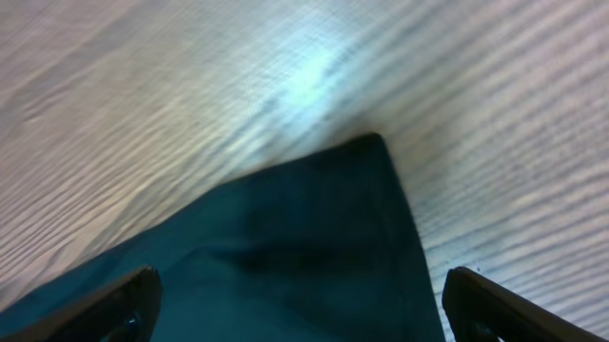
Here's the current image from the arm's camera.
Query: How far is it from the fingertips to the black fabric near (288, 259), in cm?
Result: 10.3 cm.
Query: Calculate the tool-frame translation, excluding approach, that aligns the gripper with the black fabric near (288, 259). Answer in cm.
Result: Left by 0.9 cm, down by 6.2 cm.
